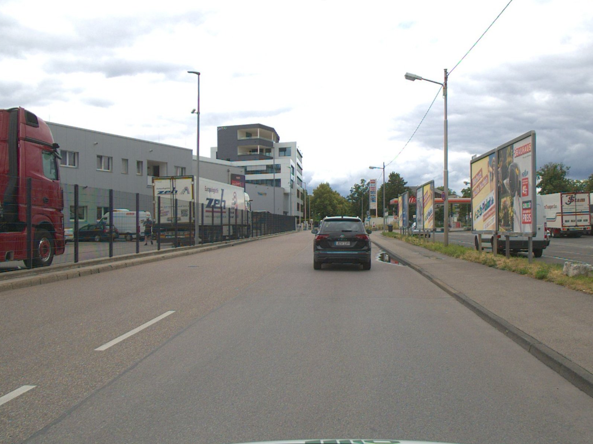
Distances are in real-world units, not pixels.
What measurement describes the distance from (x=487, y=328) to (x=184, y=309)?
501 cm

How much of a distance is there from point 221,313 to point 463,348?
4.27 metres

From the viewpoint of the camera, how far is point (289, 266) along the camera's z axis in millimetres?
20233

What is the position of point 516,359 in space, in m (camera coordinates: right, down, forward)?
(2.50, 1.49, 6.72)

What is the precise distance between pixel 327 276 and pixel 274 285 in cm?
275

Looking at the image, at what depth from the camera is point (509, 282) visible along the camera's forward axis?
1307 centimetres

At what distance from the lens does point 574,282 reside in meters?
12.2

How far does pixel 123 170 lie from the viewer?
60609 mm

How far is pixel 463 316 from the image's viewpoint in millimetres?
9620

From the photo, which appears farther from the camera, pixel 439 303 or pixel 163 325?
pixel 439 303

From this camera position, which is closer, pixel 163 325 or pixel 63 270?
pixel 163 325

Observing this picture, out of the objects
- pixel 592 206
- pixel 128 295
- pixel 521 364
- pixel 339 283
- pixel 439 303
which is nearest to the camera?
pixel 521 364

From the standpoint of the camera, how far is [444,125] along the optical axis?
94.5ft

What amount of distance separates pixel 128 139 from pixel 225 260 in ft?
134

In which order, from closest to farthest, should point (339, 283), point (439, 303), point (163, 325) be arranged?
point (163, 325) → point (439, 303) → point (339, 283)

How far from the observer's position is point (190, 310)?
33.8 feet

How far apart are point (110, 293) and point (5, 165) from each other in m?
5.17

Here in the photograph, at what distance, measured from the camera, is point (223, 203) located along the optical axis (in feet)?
141

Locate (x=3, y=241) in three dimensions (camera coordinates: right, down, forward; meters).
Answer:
(-6.71, 0.42, 14.02)

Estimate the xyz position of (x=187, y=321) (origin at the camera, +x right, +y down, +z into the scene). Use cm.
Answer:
(-166, 145, 922)

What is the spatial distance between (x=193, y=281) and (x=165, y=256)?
902 centimetres

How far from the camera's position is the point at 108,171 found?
58691mm
